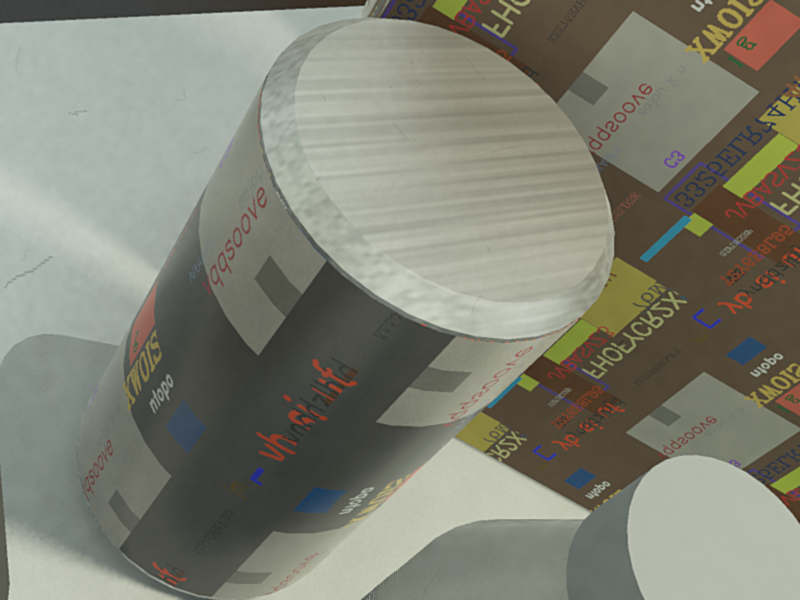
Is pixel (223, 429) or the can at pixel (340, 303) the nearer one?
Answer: The can at pixel (340, 303) is the nearer one.
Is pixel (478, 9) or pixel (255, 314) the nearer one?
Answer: Pixel (255, 314) is the nearer one.
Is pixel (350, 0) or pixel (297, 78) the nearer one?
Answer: Pixel (297, 78) is the nearer one.
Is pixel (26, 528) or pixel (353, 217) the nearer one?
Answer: Pixel (353, 217) is the nearer one.
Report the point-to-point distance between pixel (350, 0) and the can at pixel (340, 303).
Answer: It's about 148.9 centimetres.
